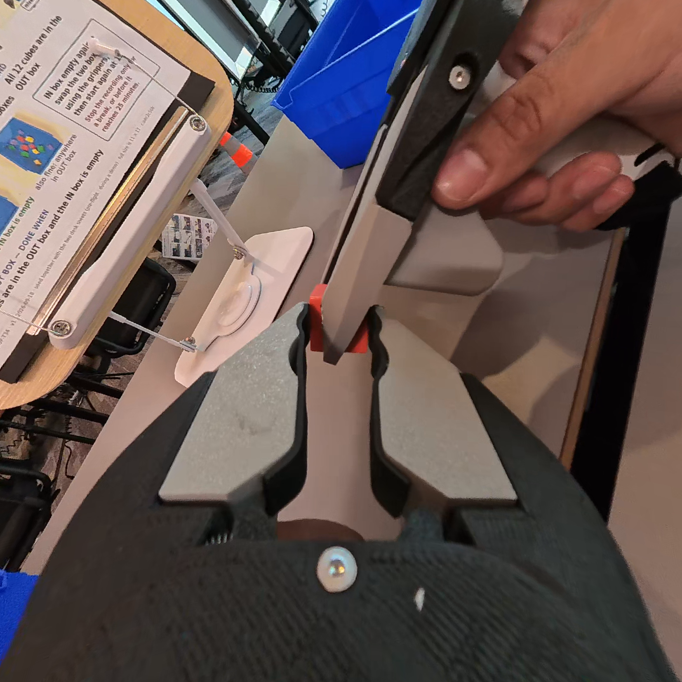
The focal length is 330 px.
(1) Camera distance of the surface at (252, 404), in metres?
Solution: I'd say 0.084 metres.
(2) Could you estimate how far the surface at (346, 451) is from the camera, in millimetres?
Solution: The camera is 225 millimetres from the surface at (346, 451).
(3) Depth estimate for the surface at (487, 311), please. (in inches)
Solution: It's about 8.1 inches away.
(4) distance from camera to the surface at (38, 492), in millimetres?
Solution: Maybe 1555 millimetres.
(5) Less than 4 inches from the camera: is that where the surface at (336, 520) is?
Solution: No.
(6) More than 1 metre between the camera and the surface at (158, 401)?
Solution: No.
